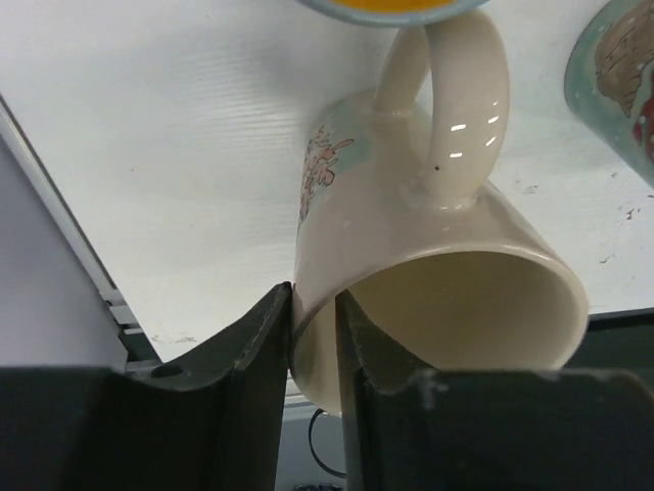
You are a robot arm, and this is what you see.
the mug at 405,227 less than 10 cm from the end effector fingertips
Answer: yes
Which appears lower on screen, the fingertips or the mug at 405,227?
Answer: the fingertips
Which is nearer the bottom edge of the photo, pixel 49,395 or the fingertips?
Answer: pixel 49,395
